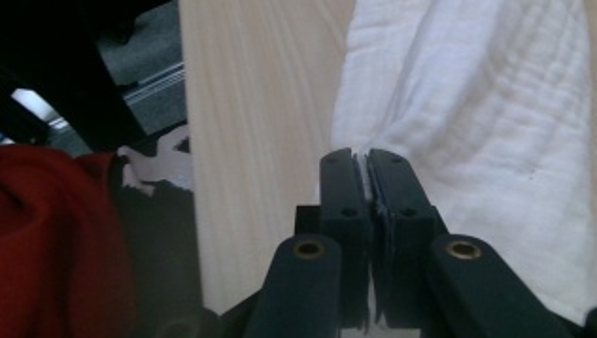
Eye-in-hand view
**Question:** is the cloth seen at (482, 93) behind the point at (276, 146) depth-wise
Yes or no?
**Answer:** No

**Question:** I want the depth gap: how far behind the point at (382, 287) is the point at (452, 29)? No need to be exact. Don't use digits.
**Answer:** Eight centimetres

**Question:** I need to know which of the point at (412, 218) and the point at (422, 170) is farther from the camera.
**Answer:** The point at (422, 170)

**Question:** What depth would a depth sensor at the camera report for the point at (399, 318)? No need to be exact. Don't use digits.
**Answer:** Eight centimetres

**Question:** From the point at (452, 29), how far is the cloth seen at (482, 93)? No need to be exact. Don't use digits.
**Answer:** Four centimetres

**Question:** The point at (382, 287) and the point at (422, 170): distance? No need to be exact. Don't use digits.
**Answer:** Six centimetres

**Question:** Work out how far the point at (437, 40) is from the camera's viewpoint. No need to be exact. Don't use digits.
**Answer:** Sixteen centimetres

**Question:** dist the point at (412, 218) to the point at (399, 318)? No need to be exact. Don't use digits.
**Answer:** Two centimetres

